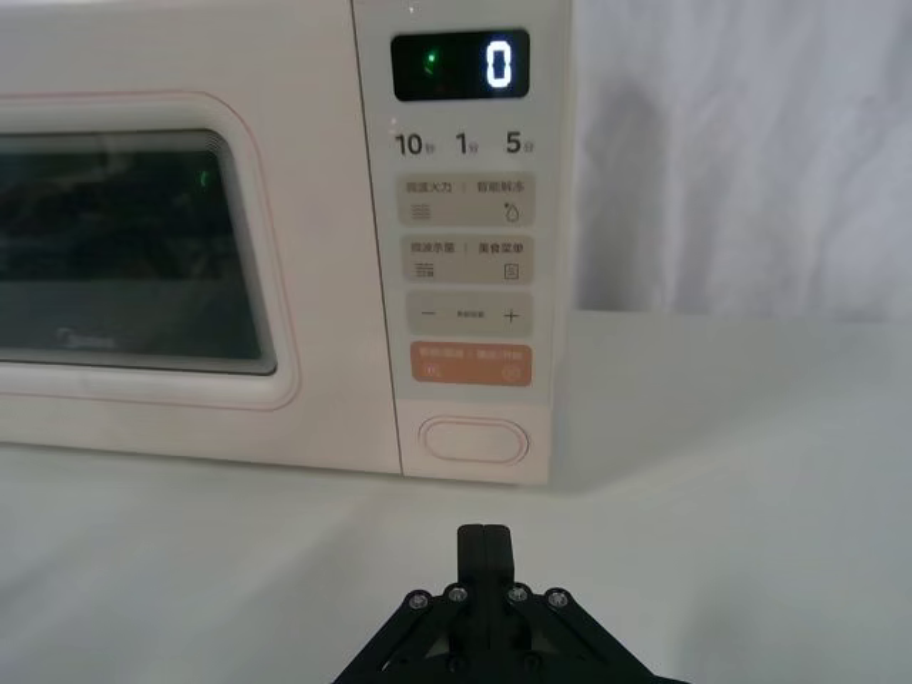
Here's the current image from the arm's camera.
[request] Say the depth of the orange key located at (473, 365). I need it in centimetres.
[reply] Approximately 27.2 centimetres.
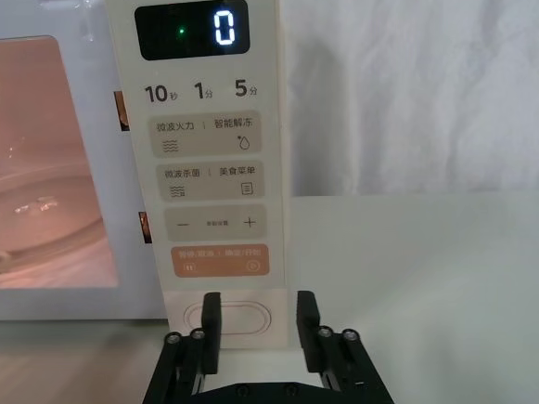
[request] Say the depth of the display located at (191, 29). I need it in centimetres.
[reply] Approximately 16.9 centimetres.
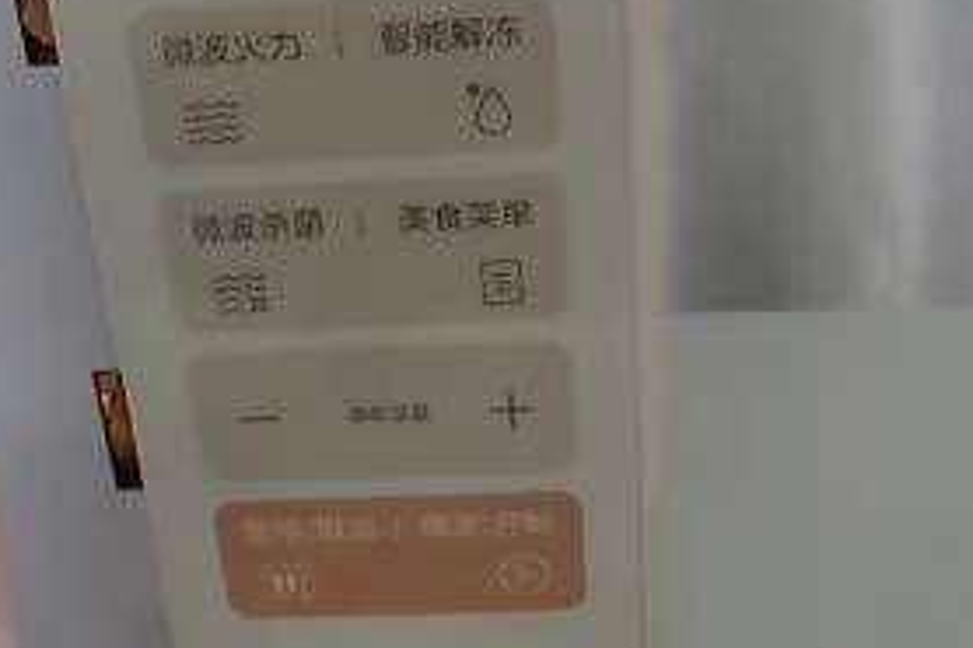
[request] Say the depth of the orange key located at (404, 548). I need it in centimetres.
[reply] Approximately 22.1 centimetres.
